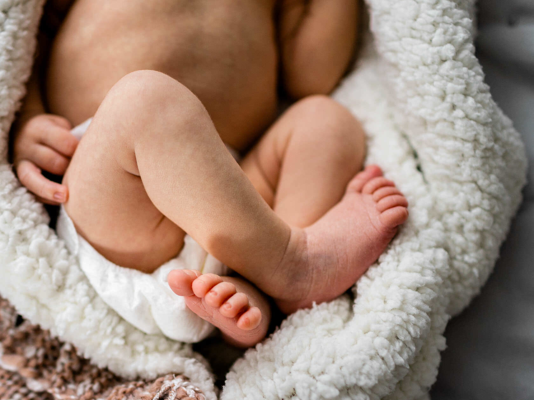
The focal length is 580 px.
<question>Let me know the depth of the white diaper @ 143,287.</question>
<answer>Approximately 10.4 inches.</answer>
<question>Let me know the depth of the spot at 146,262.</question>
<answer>Approximately 10.7 inches.</answer>
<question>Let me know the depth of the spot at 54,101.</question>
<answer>Approximately 11.9 inches.</answer>
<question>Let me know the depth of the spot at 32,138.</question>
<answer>Approximately 11.2 inches.</answer>
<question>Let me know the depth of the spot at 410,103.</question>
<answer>Approximately 11.3 inches.</answer>
